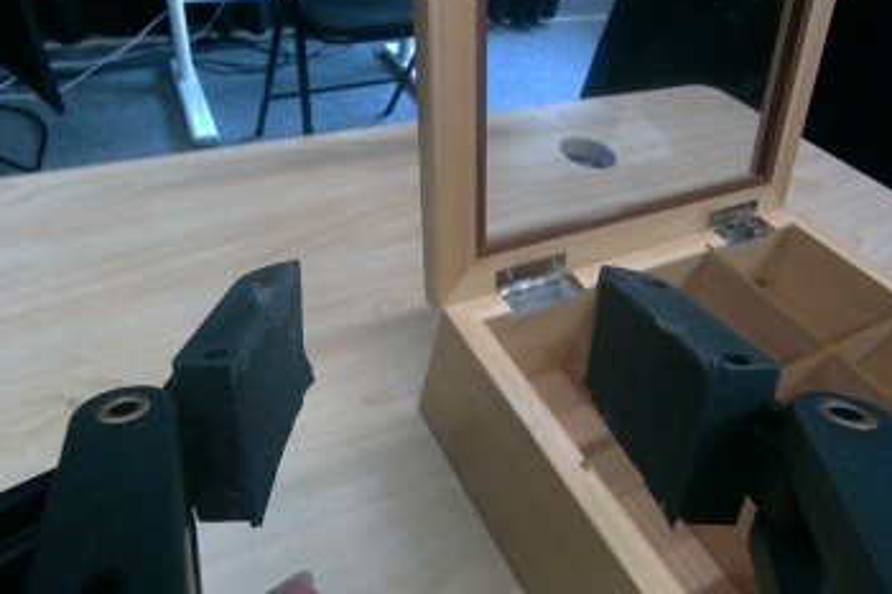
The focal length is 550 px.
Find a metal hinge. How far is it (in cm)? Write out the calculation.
Position in the image: (533, 284)
Endpoints: (531, 264), (544, 308)
Size in the image = √((544 - 531)² + (308 - 264)²) = 46 px
Physical size ≈ 2.0 cm
Depth = focal length × physical size / size in the image = 550 × 2.0 / 46 = 23.9 cm
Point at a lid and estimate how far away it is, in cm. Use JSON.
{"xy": [589, 179], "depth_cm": 25.6}
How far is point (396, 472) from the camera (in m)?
0.251
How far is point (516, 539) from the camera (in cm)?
21.5
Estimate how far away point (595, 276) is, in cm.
24.9
